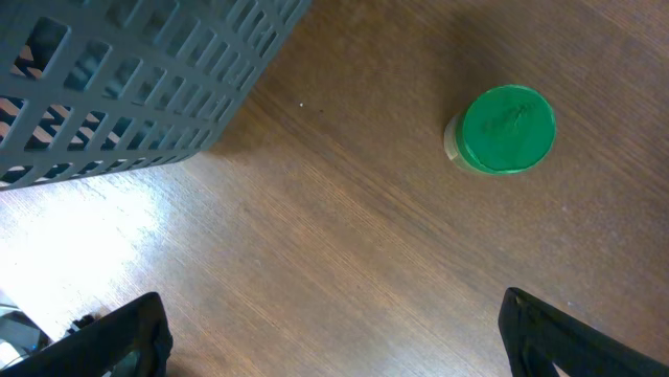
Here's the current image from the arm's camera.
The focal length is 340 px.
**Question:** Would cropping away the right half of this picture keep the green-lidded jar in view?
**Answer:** No

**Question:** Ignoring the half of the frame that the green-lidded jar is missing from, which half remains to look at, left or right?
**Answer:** Right

